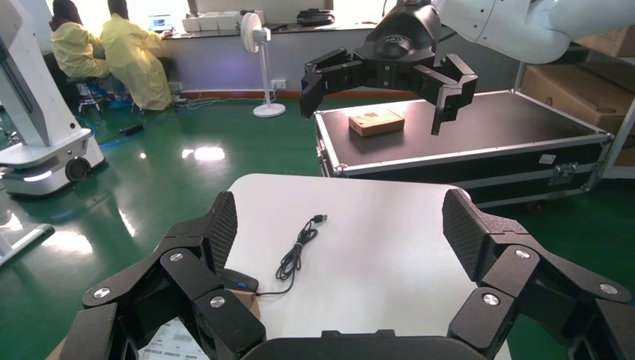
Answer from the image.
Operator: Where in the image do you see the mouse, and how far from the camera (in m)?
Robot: [239, 281], 0.57 meters
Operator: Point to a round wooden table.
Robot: I can't see the round wooden table here.
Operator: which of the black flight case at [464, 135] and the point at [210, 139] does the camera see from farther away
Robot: Farther: the point at [210, 139]
